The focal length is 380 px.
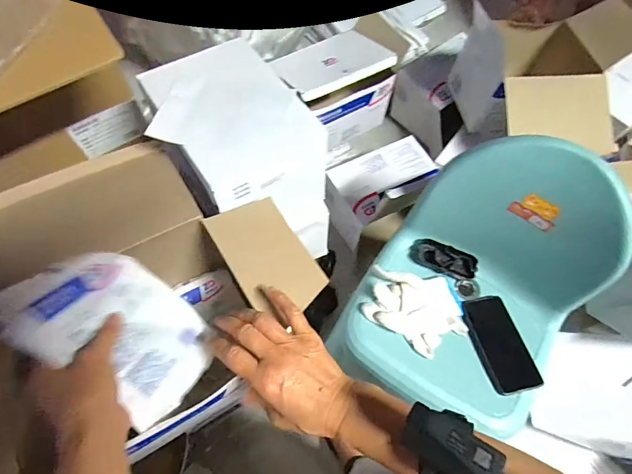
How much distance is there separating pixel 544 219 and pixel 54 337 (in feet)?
2.091

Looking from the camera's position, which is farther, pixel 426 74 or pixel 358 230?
pixel 426 74

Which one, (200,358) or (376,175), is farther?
(376,175)

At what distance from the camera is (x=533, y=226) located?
60.1 centimetres

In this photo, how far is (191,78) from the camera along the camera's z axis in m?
0.572

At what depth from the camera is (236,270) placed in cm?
44.9

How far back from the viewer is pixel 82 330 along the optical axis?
14.60 inches

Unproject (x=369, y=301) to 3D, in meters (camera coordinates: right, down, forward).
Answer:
(0.094, 0.112, 0.651)

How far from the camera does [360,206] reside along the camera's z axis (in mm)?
858

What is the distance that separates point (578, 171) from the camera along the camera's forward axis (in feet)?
1.697

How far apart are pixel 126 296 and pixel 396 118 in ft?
3.166

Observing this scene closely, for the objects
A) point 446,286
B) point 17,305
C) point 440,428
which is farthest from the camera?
point 446,286

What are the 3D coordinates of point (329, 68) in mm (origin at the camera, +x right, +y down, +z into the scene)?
(32, -375, 840)

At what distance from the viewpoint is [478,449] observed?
267 millimetres

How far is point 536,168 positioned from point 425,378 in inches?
14.34

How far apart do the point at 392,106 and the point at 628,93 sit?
1.950 feet

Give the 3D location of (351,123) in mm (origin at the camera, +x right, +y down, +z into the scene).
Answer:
(90, -284, 940)

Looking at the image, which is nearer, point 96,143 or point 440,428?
point 440,428

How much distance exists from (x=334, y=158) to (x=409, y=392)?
29.73 inches

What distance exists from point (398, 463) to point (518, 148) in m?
0.472

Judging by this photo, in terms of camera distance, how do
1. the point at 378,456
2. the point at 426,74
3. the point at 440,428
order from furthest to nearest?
the point at 426,74, the point at 378,456, the point at 440,428

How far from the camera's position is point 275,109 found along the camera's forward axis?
0.568m

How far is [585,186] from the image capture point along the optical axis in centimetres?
51.8
